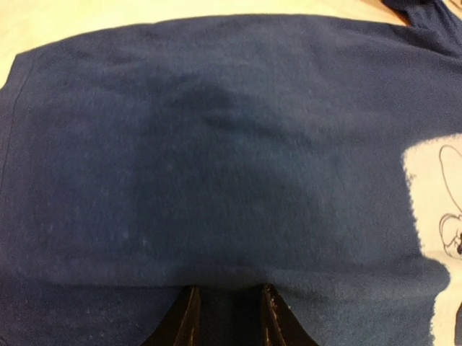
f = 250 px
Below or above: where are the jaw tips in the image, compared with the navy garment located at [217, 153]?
Below.

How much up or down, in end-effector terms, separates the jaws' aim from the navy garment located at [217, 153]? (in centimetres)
Up: 5 cm.

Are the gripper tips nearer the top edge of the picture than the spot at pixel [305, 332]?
Yes.

